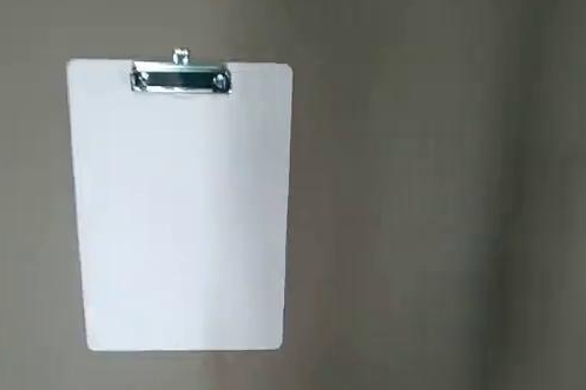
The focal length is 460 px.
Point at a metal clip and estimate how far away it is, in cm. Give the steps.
Pixel: (179, 75)
Edge pixels: (131, 70), (229, 71)
Size in pixels = √((229 - 131)² + (71 - 70)²) = 98 px
Real size ≈ 9.6 cm
Distance = focal length × real size / size in pixels = 460 × 9.6 / 98 = 45.1 cm
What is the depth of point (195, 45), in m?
0.446
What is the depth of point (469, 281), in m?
0.523
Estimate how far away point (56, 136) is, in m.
0.460
